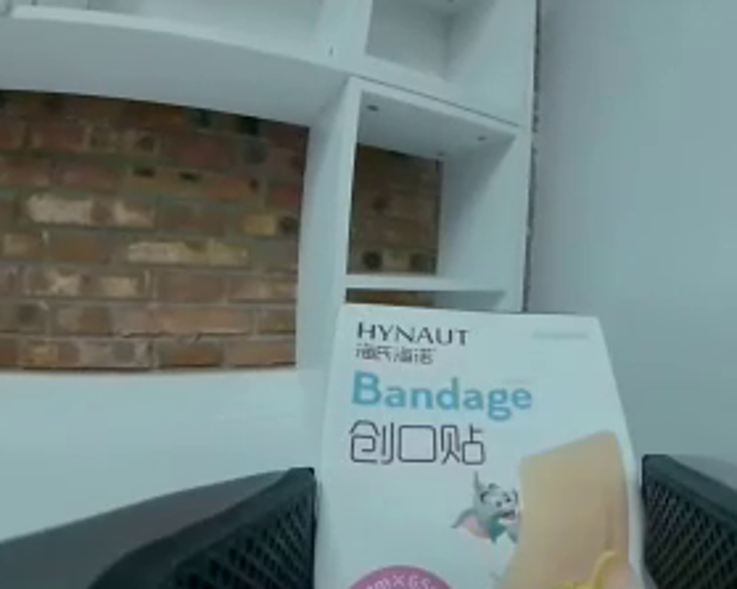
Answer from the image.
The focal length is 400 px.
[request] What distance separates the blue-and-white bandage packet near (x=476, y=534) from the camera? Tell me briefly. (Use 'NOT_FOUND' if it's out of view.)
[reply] Looks like 0.074 metres.
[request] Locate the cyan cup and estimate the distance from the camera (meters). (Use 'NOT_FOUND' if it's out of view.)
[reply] NOT_FOUND
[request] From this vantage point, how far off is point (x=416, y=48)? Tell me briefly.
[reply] 0.716 metres.
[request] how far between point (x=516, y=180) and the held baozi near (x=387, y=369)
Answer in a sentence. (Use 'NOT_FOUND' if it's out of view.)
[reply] NOT_FOUND
